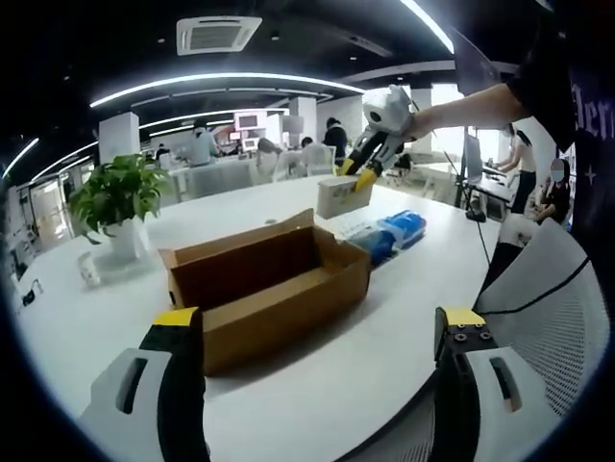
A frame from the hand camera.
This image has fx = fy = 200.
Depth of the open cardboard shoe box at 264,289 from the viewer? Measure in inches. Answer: about 14 inches
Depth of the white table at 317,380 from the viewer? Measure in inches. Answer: about 8 inches
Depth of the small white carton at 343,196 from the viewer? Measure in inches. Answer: about 13 inches
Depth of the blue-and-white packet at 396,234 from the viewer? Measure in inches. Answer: about 18 inches
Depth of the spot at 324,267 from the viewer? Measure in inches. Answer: about 16 inches
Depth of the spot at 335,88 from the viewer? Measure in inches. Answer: about 206 inches
